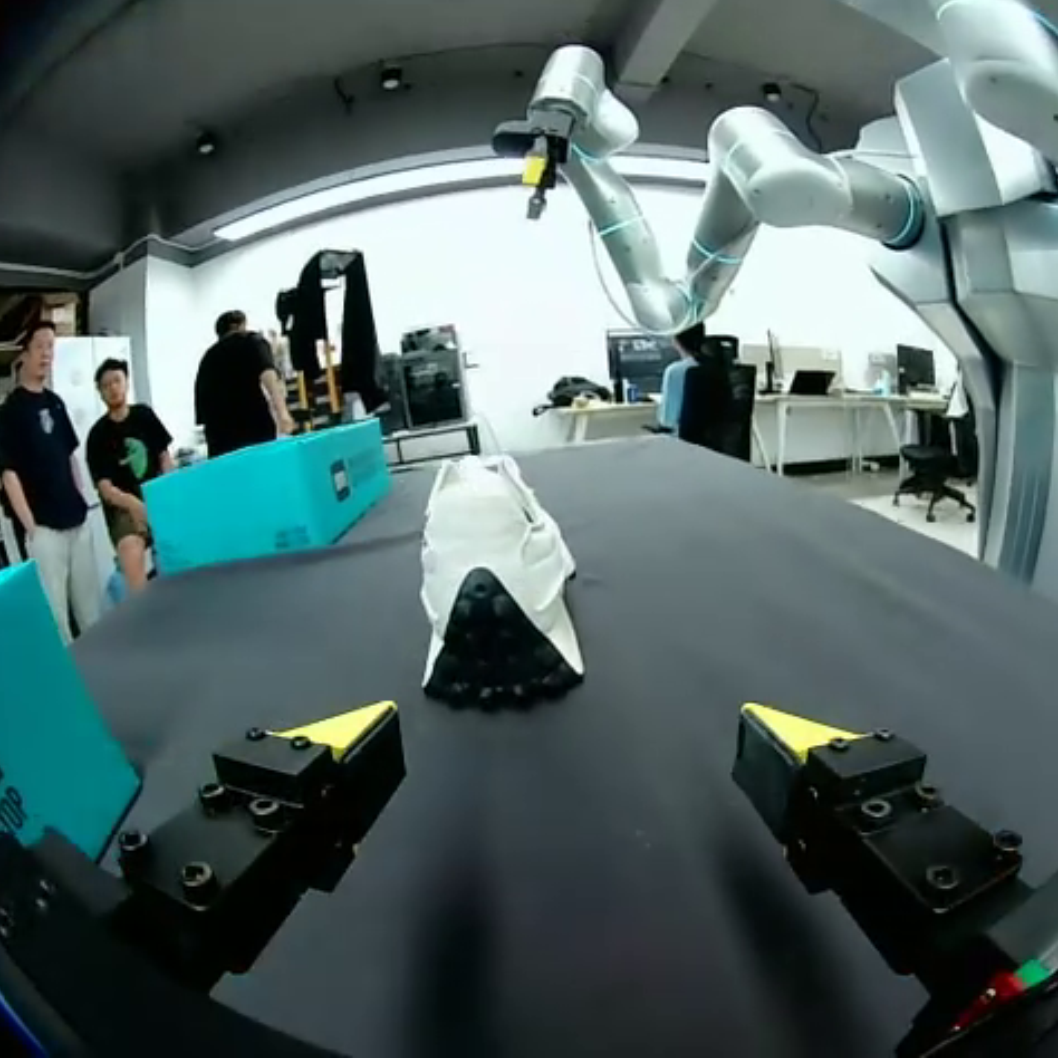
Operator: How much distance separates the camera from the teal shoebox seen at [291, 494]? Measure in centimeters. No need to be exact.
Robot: Depth: 50cm.
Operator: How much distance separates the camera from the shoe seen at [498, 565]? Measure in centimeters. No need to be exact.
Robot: Depth: 23cm.
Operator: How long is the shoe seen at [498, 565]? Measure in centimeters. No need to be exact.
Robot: I make the shoe seen at [498, 565] about 13cm.
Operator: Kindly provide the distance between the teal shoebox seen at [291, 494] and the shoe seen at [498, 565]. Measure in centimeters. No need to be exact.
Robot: I get 41cm.
